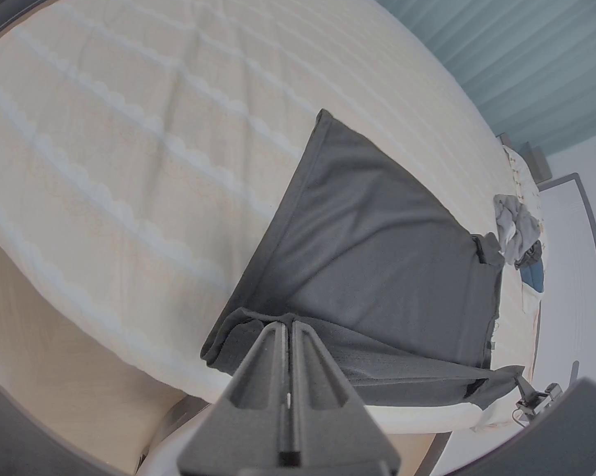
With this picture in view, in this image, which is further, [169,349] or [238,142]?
[238,142]

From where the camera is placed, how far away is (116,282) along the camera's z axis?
0.126m

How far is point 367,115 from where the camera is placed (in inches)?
11.66

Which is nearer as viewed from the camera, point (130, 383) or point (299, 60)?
point (130, 383)

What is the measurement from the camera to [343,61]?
12.08 inches

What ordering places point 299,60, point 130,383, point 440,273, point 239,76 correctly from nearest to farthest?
1. point 130,383
2. point 239,76
3. point 299,60
4. point 440,273

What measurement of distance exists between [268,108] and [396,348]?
1.041 feet

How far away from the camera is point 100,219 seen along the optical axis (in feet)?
0.412

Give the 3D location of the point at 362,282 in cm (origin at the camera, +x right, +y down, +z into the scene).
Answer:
(6.8, 4.8, 22.2)

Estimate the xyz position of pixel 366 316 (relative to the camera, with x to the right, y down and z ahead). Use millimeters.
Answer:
(74, 86, 220)

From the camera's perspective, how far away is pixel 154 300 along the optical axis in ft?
0.454

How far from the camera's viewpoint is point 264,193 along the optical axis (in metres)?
0.196

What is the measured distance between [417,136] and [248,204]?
1.210 ft

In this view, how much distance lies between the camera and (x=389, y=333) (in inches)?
9.11

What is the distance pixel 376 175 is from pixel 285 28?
0.987 feet

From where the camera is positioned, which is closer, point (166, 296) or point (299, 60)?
point (166, 296)

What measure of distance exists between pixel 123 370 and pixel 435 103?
2.647ft

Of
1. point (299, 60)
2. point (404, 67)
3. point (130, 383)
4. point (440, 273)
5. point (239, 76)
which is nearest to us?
point (130, 383)

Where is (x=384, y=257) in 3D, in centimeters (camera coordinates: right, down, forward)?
(10.1, 2.3, 24.1)

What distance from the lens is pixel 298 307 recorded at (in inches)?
7.43

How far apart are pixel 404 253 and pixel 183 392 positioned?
0.921 ft

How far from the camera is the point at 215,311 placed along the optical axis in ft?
0.519

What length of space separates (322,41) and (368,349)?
1.596 ft
